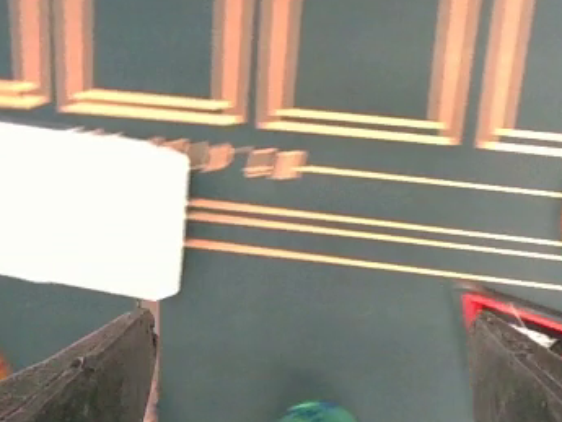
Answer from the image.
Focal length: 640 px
- is the point at (230, 39) further away than 10 centimetres from cam
- yes
- Estimate depth: the point at (279, 272). A rough figure will do. Say it as you would aloud.
- twenty-nine centimetres
- Compute the depth of the point at (285, 329) in camera coordinates. A rough figure will do. Say it as you would aloud.
- thirty centimetres
- Give the depth of the point at (540, 69) relative to the camera. A rough figure will do. Say it as you would aloud.
- twenty-five centimetres
